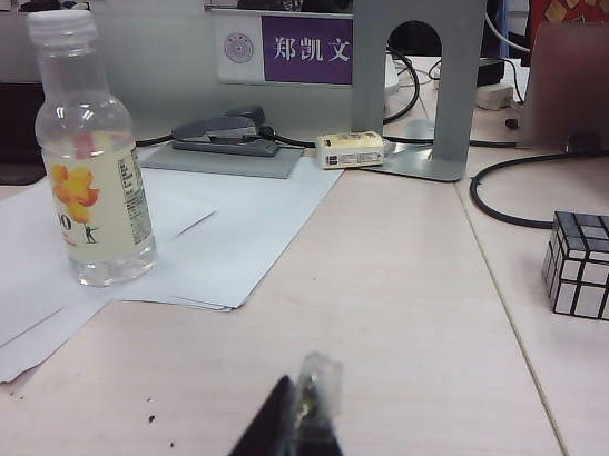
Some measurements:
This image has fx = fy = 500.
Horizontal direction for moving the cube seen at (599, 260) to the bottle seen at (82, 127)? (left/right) left
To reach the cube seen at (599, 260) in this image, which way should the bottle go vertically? down
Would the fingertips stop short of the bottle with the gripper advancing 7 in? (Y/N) Y
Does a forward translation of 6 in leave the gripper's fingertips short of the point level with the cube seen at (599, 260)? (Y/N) Y
